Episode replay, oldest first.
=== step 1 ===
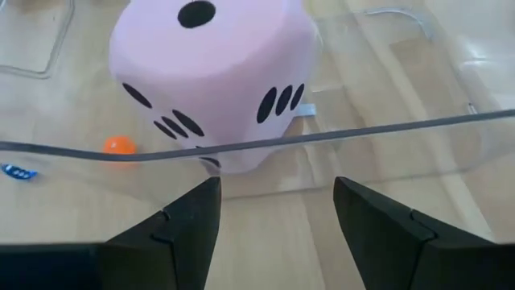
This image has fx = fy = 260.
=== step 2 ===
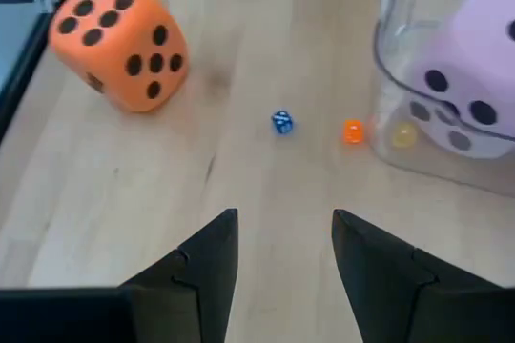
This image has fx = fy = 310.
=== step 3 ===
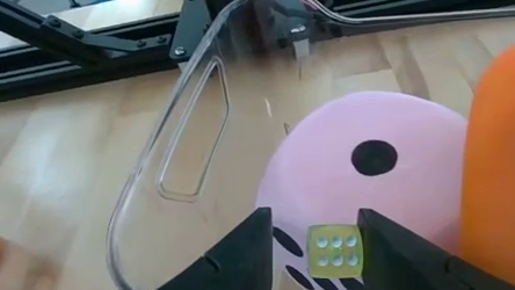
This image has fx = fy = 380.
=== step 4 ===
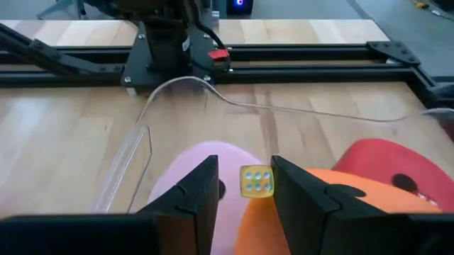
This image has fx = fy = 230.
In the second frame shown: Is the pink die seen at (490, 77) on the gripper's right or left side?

Right.

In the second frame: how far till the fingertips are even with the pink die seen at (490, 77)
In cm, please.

7.8 cm.

